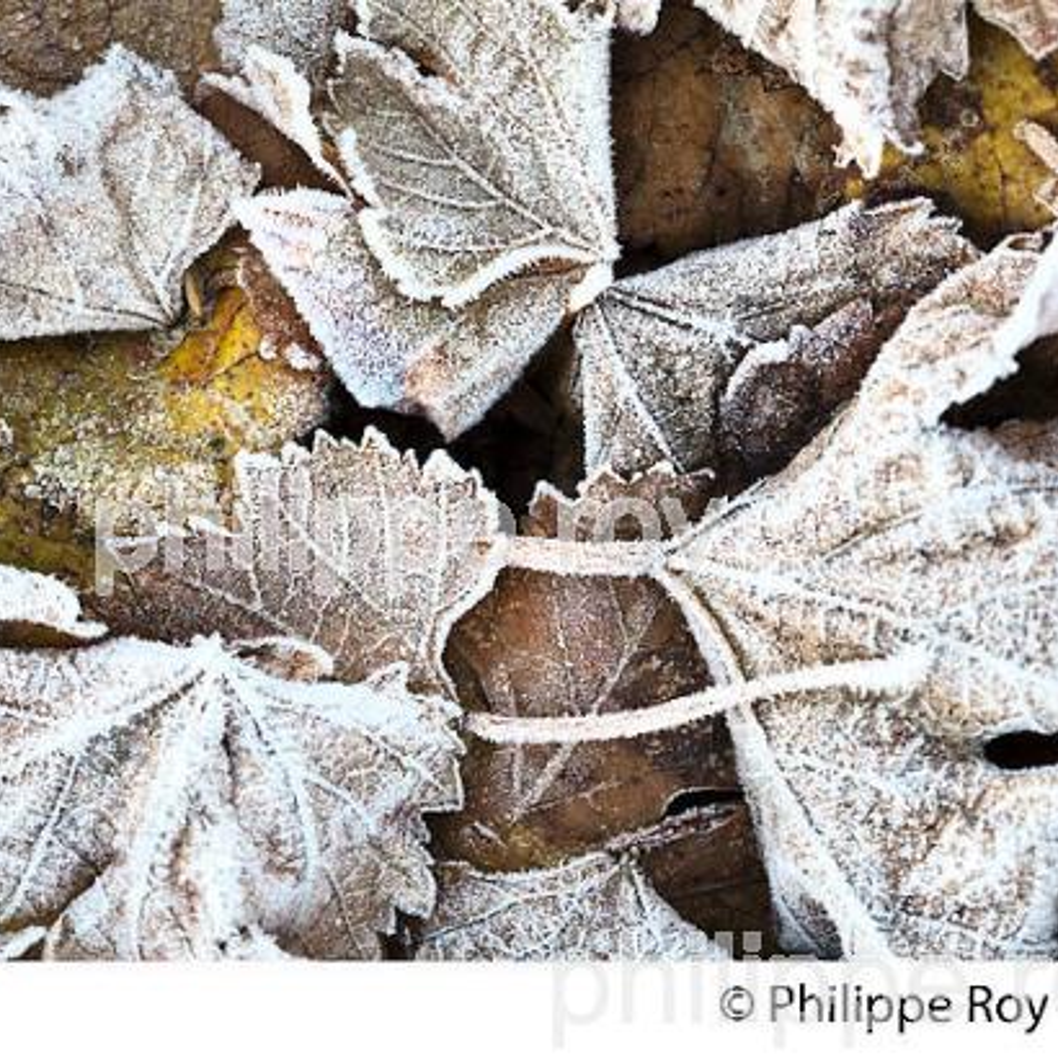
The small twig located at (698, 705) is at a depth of 41.8 cm.
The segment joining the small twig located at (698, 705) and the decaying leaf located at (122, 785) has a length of 8.6 cm.
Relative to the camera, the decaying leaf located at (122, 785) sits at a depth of 41.1 cm.
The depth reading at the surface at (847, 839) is 40.8 cm.
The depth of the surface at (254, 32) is 42.7 cm.
